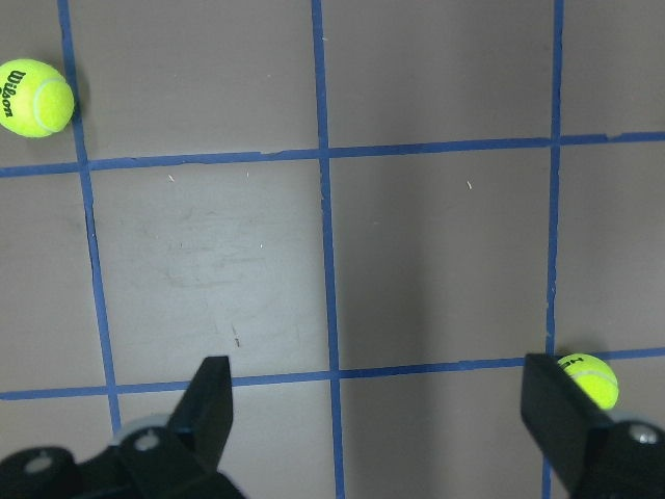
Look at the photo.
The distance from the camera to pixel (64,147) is 477 millimetres.
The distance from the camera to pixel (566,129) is 499 millimetres.
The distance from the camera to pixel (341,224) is 503 millimetres.
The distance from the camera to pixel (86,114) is 473 millimetres.
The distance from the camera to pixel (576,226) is 516 millimetres.
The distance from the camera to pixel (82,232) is 491 millimetres.
